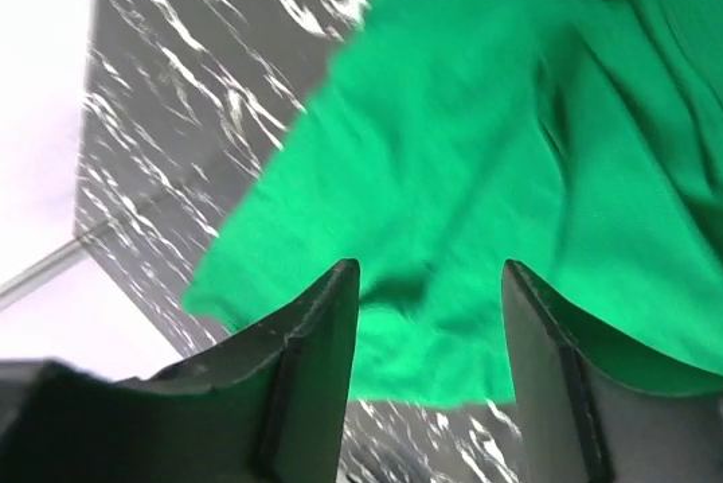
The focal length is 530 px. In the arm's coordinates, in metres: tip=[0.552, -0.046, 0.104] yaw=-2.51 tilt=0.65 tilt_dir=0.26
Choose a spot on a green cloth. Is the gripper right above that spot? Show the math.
Green cloth: pixel (557, 94)
Going straight down, the gripper lands at: (550, 148)
Gap right in the picture ≈ -0.002 m
Gap up in the picture ≈ 0.021 m
Picture right, in the arm's axes = (cos(yaw), sin(yaw)) = (cos(-2.51), sin(-2.51)) = (-0.807, -0.590)
Picture up, in the arm's axes = (-sin(yaw), cos(yaw)) = (0.590, -0.807)
Move = gap right * picture right + gap up * picture up = -0.002 * (-0.807, -0.590) + 0.021 * (0.590, -0.807) = (0.014, -0.016) m
Goal = tip + move = (0.552, -0.046) + (0.014, -0.016) = (0.566, -0.062) m
Distance to move = sqrt(0.014^2 + (-0.016)^2) = 0.021 m
Lined up (within 0.02 m)? 0.021 >= 0.02, so no
